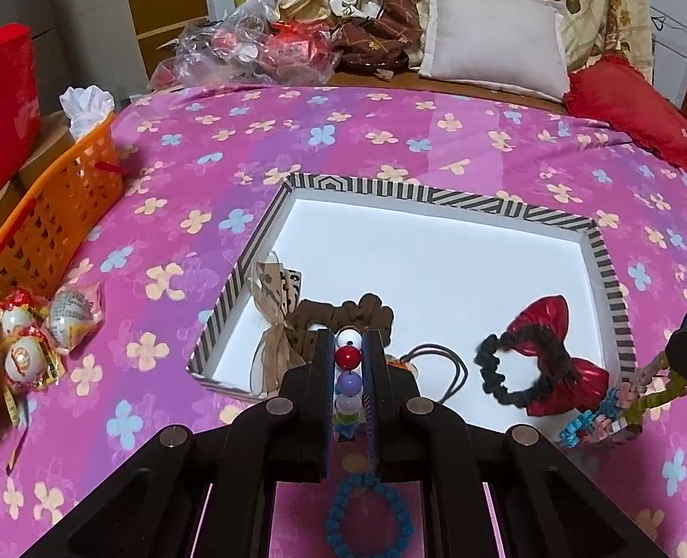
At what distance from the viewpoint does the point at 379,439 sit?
7.4 centimetres

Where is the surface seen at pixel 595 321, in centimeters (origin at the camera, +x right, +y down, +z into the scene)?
(23.3, 4.3, 25.3)

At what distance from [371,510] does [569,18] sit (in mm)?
1186

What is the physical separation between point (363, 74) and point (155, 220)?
24.43 inches

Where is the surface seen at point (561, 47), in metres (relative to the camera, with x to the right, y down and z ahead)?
(0.599, -0.623, 0.633)

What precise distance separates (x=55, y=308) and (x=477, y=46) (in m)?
0.939

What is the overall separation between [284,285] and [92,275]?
242mm

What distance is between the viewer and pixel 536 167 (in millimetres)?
400

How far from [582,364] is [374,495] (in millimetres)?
185

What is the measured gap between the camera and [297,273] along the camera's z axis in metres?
0.300

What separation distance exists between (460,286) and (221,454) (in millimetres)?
257

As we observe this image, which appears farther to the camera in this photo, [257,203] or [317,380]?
[257,203]

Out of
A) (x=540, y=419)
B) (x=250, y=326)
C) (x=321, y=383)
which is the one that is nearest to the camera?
(x=321, y=383)

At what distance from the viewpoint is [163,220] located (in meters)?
0.369

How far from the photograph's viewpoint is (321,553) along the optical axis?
0.167 m

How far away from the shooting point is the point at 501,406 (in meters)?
0.220

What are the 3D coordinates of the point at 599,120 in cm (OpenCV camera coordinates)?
(56.2, -33.7, 53.3)

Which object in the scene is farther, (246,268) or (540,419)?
(246,268)

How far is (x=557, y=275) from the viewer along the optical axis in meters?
0.288

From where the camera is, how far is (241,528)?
4.6cm

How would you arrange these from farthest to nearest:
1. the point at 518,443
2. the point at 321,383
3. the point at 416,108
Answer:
1. the point at 416,108
2. the point at 321,383
3. the point at 518,443

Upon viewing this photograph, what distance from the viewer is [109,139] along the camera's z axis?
0.348 meters
